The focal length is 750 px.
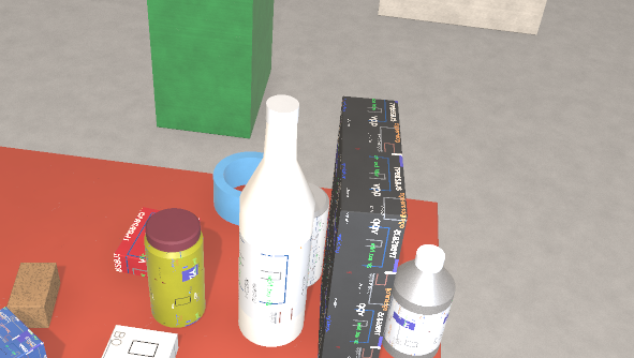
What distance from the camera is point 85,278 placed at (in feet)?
2.945

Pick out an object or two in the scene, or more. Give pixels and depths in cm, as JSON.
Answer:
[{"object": "jar", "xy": [175, 267], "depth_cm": 78.1}]

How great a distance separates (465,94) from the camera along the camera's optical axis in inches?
101.04

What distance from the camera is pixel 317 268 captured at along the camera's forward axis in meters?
0.898

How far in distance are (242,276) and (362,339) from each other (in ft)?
0.514

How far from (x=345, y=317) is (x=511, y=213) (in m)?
1.495

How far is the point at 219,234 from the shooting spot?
3.197ft

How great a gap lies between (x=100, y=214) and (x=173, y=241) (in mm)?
262

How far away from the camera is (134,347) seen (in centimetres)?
79.0

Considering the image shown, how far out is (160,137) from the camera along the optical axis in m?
2.241

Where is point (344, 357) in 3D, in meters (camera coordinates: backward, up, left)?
(-0.724, -0.175, -0.027)

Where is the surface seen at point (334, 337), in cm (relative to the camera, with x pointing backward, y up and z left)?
(-70.5, -15.1, -1.6)

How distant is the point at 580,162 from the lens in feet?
7.571

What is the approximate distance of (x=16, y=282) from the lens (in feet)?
2.746
